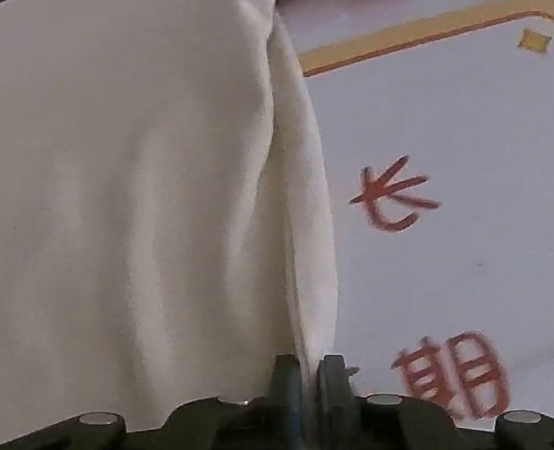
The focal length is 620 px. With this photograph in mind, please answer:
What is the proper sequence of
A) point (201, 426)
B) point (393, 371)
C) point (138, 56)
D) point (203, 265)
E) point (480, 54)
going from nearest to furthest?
point (201, 426), point (393, 371), point (203, 265), point (480, 54), point (138, 56)

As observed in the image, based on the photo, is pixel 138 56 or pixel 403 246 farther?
pixel 138 56

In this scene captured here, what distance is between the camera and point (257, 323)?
0.17m

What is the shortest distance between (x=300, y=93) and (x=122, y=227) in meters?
0.07

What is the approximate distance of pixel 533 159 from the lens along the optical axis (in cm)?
19.1

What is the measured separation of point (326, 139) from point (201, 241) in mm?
55

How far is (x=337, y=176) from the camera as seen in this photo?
0.20 metres

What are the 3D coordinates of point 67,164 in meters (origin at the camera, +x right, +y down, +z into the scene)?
(-0.078, -0.023, 0.227)

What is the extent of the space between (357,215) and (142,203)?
0.07 m

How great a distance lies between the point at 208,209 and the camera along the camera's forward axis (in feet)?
0.66

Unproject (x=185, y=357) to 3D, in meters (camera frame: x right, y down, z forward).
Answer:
(-0.026, 0.037, 0.173)

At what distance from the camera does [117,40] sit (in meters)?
0.26

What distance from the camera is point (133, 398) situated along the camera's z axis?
170mm

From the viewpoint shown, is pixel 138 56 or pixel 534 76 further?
pixel 138 56

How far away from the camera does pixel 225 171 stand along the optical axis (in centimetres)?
20.6

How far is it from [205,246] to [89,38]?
0.13m

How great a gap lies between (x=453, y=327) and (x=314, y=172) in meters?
0.06

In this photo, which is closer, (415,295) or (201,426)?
(201,426)

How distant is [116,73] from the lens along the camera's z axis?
0.816 ft

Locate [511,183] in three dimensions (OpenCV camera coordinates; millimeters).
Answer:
(73, -13, 188)

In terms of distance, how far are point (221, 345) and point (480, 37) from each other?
14.9cm

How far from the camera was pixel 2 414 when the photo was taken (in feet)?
0.57

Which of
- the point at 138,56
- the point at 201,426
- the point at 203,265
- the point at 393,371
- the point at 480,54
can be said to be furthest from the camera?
the point at 138,56
